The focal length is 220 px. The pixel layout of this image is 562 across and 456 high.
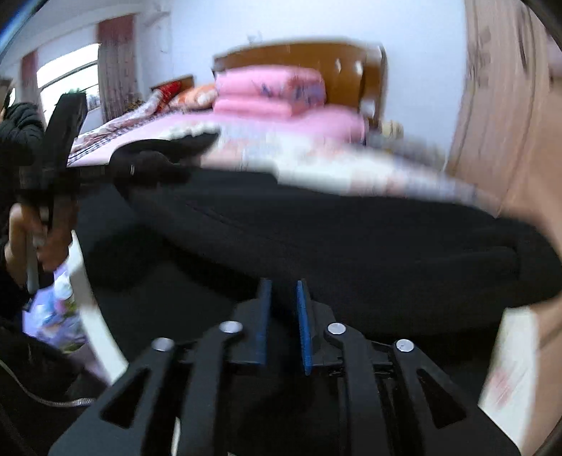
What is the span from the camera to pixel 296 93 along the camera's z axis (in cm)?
111.5

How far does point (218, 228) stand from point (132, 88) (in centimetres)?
407.9

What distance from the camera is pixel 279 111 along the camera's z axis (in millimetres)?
1133

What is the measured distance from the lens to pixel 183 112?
160.5 centimetres

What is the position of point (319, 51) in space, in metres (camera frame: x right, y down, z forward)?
(0.288, -1.353, 1.268)

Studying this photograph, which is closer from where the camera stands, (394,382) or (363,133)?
(394,382)

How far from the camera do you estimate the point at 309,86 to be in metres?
1.183

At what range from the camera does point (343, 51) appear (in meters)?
1.184

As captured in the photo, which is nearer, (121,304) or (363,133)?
(121,304)

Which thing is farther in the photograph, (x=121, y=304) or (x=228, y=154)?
(x=228, y=154)

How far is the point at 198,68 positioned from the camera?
6.659 ft

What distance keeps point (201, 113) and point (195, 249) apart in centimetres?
166.0

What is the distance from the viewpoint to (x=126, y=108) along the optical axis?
257.5cm

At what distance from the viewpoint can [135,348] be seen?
0.142 metres

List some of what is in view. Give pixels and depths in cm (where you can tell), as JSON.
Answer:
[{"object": "pants", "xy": [319, 238]}, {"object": "wooden headboard", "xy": [355, 69], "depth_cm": 119.7}]

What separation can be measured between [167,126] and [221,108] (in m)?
0.391

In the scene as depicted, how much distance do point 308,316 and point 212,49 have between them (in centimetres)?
276.3

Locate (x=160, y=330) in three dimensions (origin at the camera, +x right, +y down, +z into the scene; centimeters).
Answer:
(-10.8, 9.1, 16.0)
